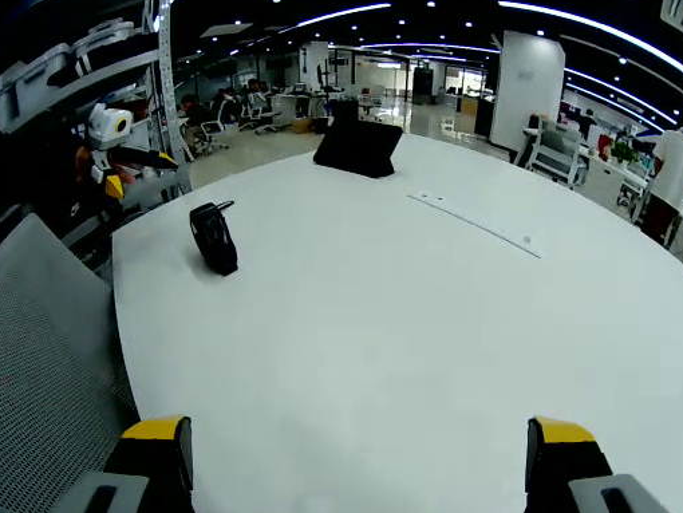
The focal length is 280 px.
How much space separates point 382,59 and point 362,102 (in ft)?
5.292

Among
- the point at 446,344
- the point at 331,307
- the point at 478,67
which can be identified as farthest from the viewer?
the point at 478,67

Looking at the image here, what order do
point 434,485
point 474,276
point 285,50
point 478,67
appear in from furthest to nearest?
point 285,50 > point 478,67 > point 474,276 > point 434,485

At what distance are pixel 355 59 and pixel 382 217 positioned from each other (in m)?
6.633

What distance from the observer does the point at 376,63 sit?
5466mm

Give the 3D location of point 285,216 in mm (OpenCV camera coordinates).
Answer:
(-103, -76, 519)

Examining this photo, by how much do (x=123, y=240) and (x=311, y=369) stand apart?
547mm

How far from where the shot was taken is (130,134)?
97.4 centimetres

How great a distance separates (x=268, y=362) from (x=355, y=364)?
0.088 m

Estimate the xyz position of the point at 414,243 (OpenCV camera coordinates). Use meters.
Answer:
(0.113, -0.022, 0.434)

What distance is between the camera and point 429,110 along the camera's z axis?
554.0cm

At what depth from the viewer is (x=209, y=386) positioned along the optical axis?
9.49 inches

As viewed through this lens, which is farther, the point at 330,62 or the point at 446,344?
the point at 330,62

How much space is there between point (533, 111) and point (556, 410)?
5.783 m

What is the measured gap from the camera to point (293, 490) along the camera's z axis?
16.3 cm

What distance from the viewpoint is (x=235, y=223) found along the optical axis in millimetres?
511

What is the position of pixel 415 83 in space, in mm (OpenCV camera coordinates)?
(1653, -4052, 5558)

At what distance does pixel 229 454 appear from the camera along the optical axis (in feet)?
0.607

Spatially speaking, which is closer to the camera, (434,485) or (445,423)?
(434,485)

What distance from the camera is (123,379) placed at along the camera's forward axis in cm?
25.5

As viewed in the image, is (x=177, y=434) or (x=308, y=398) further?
(x=308, y=398)

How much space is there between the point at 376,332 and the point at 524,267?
274 mm

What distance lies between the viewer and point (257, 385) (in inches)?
9.63
